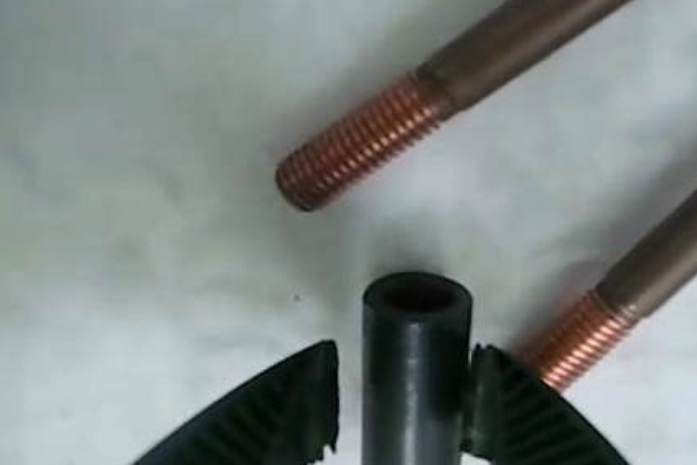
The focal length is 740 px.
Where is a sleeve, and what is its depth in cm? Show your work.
Position in the image: (416, 378)
Edge pixels: (363, 383), (467, 385)
Size in pixels = √((467 - 363)² + (385 - 383)²) = 104 px
Actual size ≈ 1.7 cm
Distance from the camera = focal length × actual size / size in pixels = 740 × 1.7 / 104 = 12.1 cm
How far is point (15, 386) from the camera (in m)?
0.139
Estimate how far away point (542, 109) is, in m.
0.121
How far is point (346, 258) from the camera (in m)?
0.130
